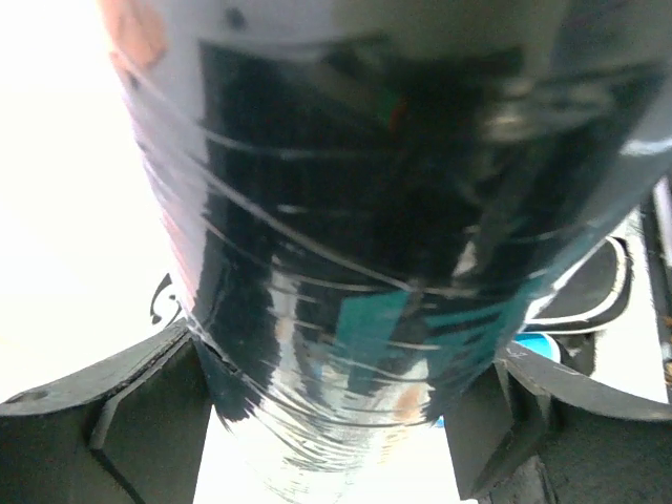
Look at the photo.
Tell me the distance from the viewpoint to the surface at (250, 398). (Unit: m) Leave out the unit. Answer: 0.10
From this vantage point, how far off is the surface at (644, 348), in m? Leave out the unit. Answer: 0.33
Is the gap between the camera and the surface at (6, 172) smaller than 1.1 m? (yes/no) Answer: yes
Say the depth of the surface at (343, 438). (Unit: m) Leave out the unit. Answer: 0.10
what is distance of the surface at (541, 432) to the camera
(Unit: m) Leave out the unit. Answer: 0.08
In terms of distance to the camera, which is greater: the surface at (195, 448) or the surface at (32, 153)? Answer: surface at (32, 153)
